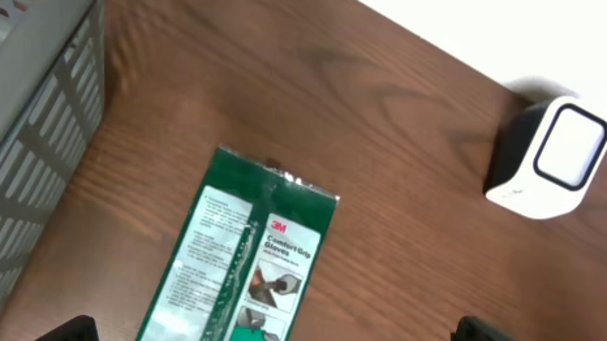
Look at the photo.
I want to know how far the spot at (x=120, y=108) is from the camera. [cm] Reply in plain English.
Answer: Relative to the camera, the spot at (x=120, y=108) sits at a depth of 41.2 centimeters.
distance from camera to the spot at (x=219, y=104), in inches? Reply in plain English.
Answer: The range from the camera to the spot at (x=219, y=104) is 17.5 inches.
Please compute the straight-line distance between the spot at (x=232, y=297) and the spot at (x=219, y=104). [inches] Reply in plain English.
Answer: Straight-line distance, the spot at (x=232, y=297) to the spot at (x=219, y=104): 7.8 inches.
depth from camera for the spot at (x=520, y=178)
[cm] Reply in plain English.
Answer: The distance from the camera to the spot at (x=520, y=178) is 47.6 centimeters.
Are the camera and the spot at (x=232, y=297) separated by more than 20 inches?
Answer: Nope.
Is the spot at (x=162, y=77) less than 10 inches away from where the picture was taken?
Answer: Nope.
